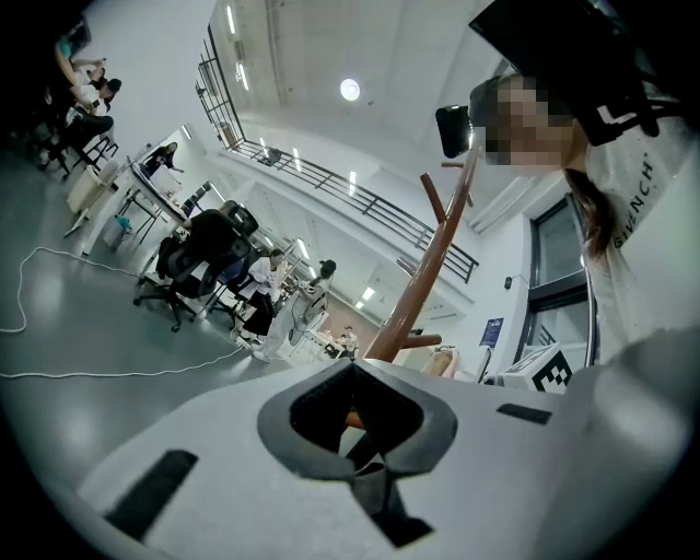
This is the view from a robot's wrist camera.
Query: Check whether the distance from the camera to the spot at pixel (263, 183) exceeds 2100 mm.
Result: Yes.
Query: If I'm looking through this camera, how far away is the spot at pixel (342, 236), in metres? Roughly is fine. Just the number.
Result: 3.31
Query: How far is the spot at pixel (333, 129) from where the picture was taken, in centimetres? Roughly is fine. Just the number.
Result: 371
